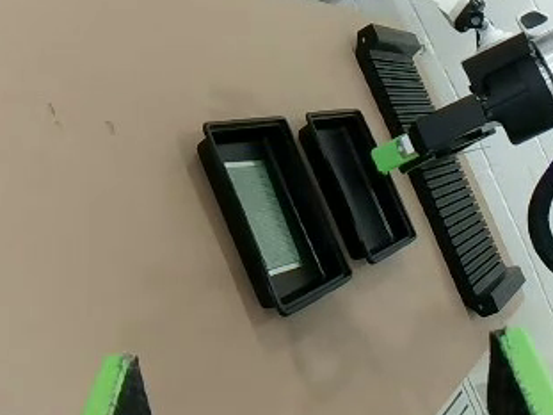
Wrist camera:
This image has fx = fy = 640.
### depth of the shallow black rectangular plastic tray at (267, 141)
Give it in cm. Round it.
68

